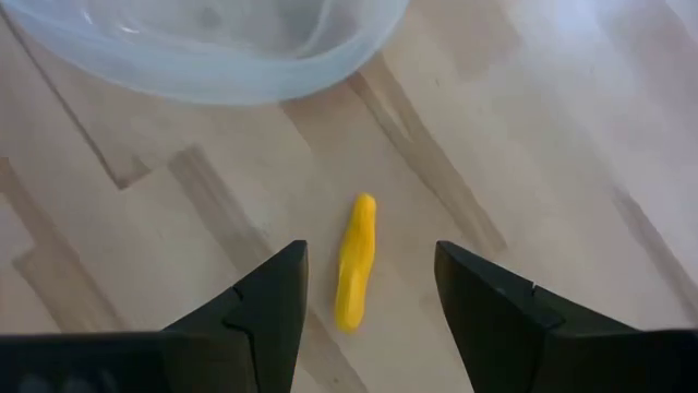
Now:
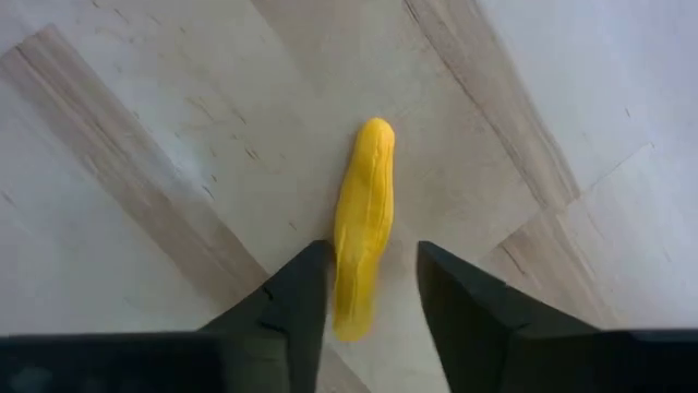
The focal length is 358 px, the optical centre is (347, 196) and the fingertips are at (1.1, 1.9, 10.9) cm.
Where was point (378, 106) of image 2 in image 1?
[367, 187]
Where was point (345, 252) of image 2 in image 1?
[344, 274]
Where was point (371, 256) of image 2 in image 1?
[361, 276]
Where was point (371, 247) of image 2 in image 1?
[360, 271]
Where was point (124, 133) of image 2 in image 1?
[226, 202]
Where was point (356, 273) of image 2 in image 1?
[350, 286]
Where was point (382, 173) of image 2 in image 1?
[367, 225]
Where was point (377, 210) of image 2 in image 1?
[364, 247]
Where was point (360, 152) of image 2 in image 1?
[355, 213]
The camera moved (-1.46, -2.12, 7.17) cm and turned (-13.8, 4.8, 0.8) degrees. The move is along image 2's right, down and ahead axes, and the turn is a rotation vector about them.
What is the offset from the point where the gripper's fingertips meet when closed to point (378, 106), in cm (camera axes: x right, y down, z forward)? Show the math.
Match in image 1: (367, 187)
Lens distortion: small
Corrected for the turn = (367, 187) rotated by (13.8, -4.8, -0.8) degrees = (336, 98)
Disparity in x = 336 − 378 = -42 px
Pixels from centre = 336 − 347 = -11 px
Depth = (focal length × move right − pixels from centre × move ahead) ÷ disparity = (358 × (-1.46) − (-11) × 7.17) ÷ (-42) = (-522.68 − (-78.87)) ÷ (-42) = -443.81 ÷ (-42) = 10.6 cm
Right of the camera = (x − centre x) × depth ÷ focal length = (378 − 347) × 10.6 ÷ 358 = 0.9 cm
Down from the camera = (y − centre y) × depth ÷ focal length = (106 − 196) × 10.6 ÷ 358 = -2.7 cm
Offset = (right, down, depth) − fingertips = (0.9, -2.7, 10.6) − (1.1, 1.9, 10.9) = (-0.2, -4.6, -0.3) cm
If I closed now, would that point be between the fingertips? no
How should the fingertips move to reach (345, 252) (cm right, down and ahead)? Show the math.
Match in image 1: (344, 274)
Lens distortion: small
Corrected for the turn = (344, 274) rotated by (13.8, -4.8, -0.8) degrees = (315, 187)
Disparity in y = 187 − 252 = -65 px
Pixels from centre = 187 − 196 = -9 px
Depth = (focal length × move down − pixels from centre × move ahead) ÷ disparity = (358 × (-2.12) − (-9) × 7.17) ÷ (-65) = (-758.96 − (-64.53)) ÷ (-65) = -694.43 ÷ (-65) = 10.7 cm
Right of the camera = (x − centre x) × depth ÷ focal length = (345 − 347) × 10.7 ÷ 358 = -0.1 cm
Down from the camera = (y − centre y) × depth ÷ focal length = (252 − 196) × 10.7 ÷ 358 = 1.7 cm
Offset = (right, down, depth) − fingertips = (-0.1, 1.7, 10.7) − (1.1, 1.9, 10.9) = (-1.2, -0.2, -0.2) cm
If I closed now, would that point be between the fingertips? yes
